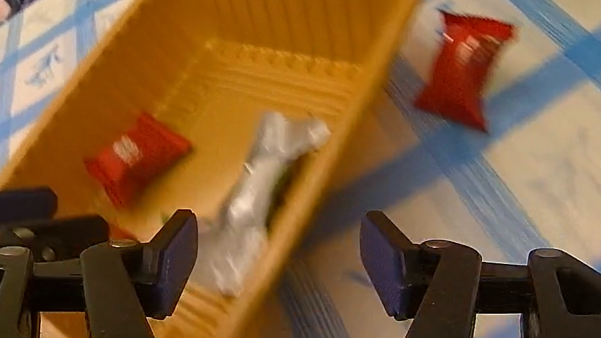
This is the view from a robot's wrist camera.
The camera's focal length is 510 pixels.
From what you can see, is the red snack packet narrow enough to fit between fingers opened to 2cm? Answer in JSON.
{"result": false}

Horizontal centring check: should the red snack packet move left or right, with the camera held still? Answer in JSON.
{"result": "right"}

